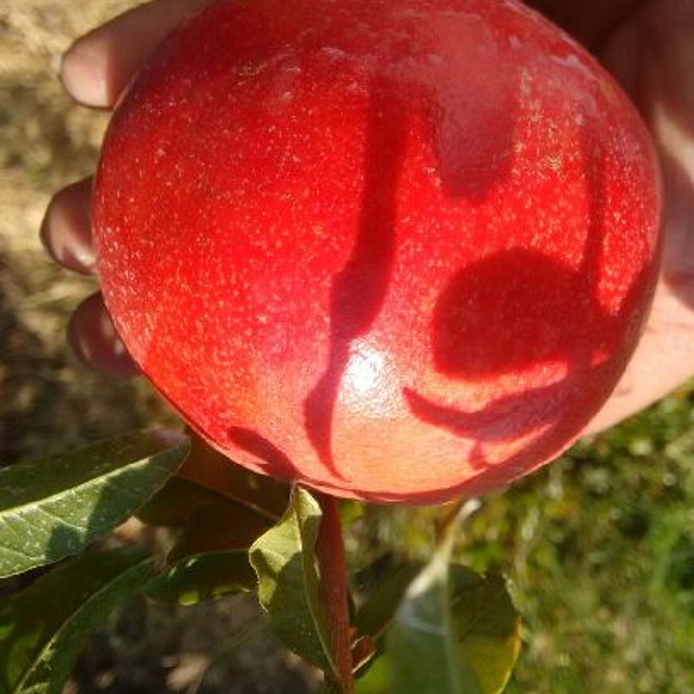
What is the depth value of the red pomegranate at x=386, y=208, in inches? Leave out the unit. 9.4
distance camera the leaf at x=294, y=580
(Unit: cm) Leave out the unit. 24.6
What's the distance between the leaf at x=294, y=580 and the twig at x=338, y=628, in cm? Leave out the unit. 2.4
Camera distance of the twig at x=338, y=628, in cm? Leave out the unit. 26.5
